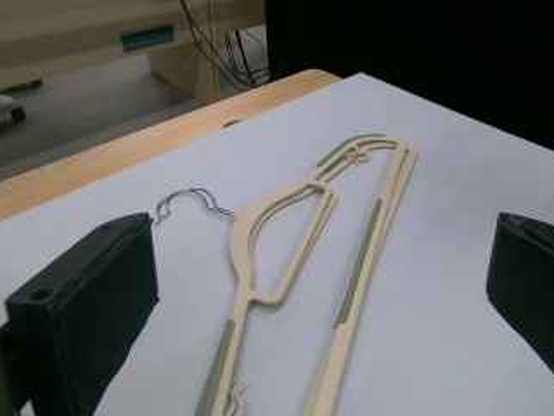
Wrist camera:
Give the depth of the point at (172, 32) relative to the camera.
145.8 cm
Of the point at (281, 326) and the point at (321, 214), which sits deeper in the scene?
The point at (321, 214)
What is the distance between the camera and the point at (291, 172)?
41.8 cm
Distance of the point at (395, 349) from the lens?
26.7 cm
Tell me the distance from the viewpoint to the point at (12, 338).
6.1 cm
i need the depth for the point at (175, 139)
49.8 cm
